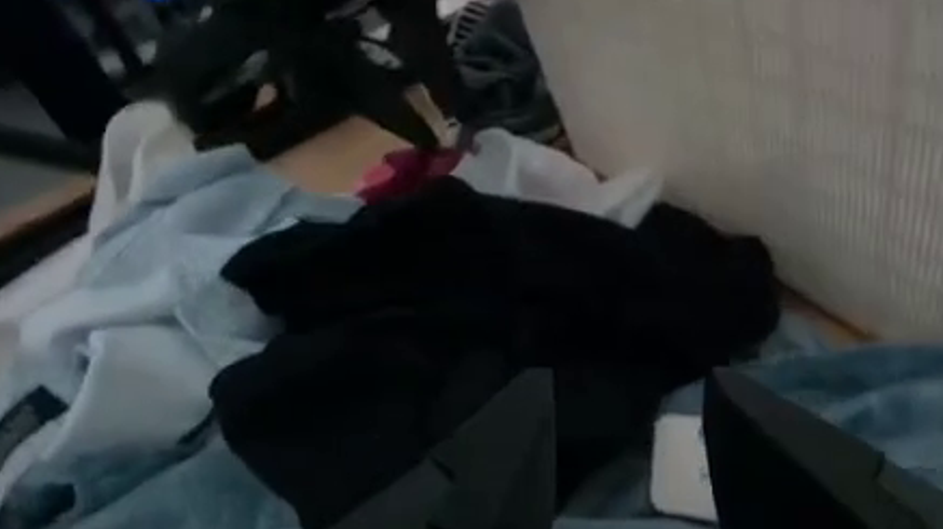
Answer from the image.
1. how much further forward from the fingertips to the black garment seen at (467, 288)
A) 22.9 cm B) 12.8 cm C) 7.1 cm
B) 12.8 cm
2. What's the horizontal offset of the black garment seen at (467, 288) from the tool tip in this view?
A) left: 4.4 cm B) right: 4.4 cm
A) left: 4.4 cm
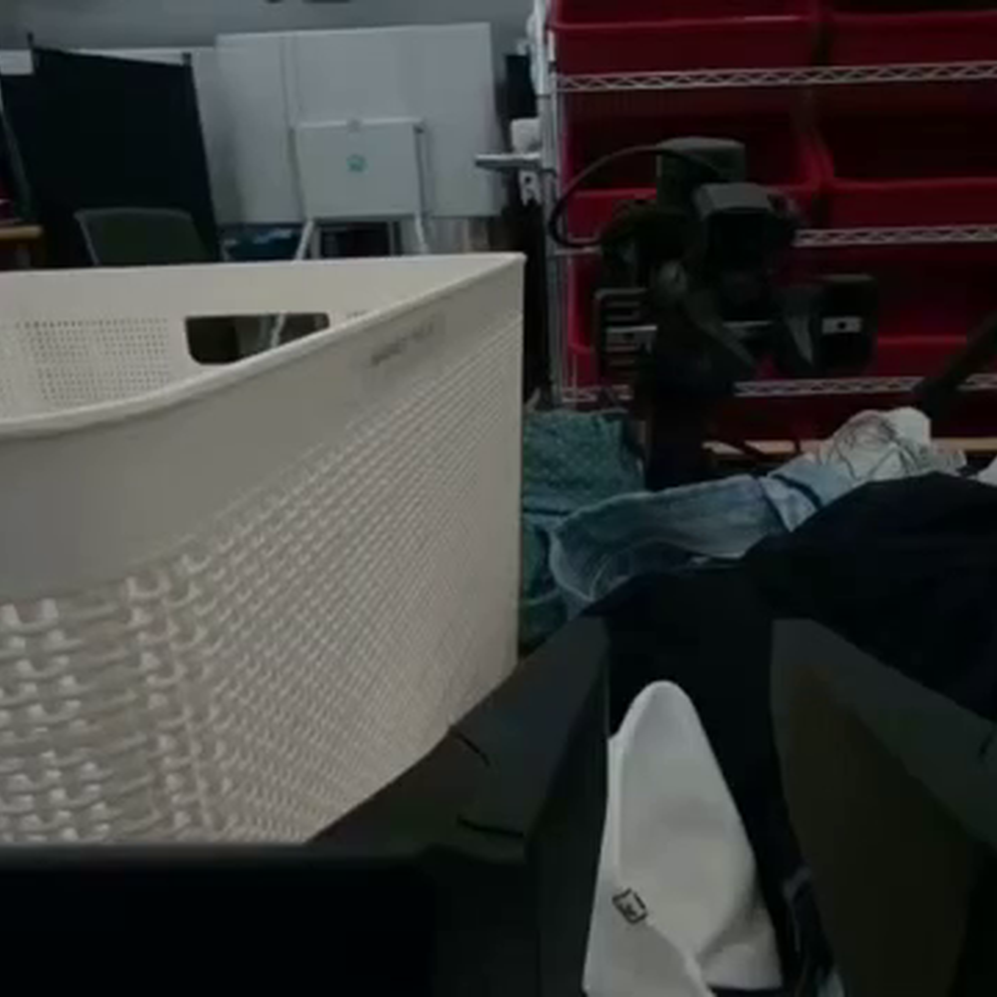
3. how much further forward from the fingertips to the white bin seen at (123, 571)
3.0 cm
4. What's the horizontal offset of the white bin from the tool tip in this view?
A) right: 8.7 cm B) left: 8.7 cm
B) left: 8.7 cm
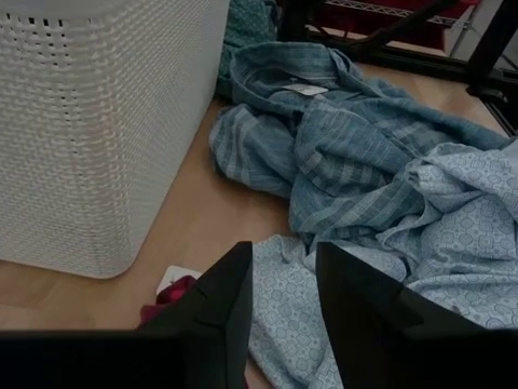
5. how much further forward from the fingertips to the small white tag seen at (308, 90)
A) 31.7 cm B) 17.1 cm
A) 31.7 cm
6. What's the horizontal offset of the small white tag seen at (308, 90) from the tool tip in this view?
A) left: 5.0 cm B) right: 5.0 cm
B) right: 5.0 cm
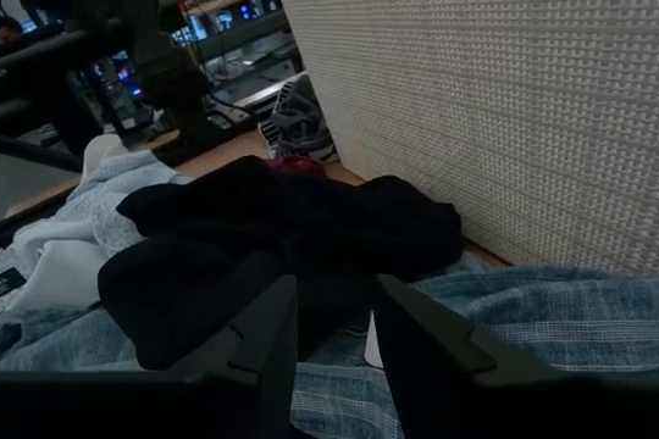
7. how much further forward from the fingertips to the black garment seen at (254, 224)
A) 5.5 cm B) 10.4 cm C) 19.9 cm D) 38.1 cm
B) 10.4 cm
8. What's the horizontal offset of the black garment seen at (254, 224) from the tool tip in this view?
A) right: 3.4 cm B) left: 3.4 cm
B) left: 3.4 cm
